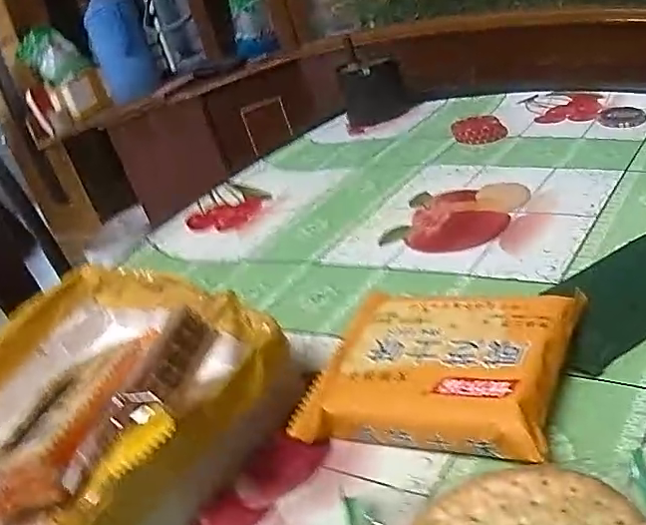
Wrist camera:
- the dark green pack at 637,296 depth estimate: 23.0 cm
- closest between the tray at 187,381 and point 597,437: point 597,437
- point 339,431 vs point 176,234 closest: point 339,431
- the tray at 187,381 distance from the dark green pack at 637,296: 17.9 cm
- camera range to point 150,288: 31.1 cm
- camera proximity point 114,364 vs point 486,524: point 486,524
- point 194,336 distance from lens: 23.0 cm
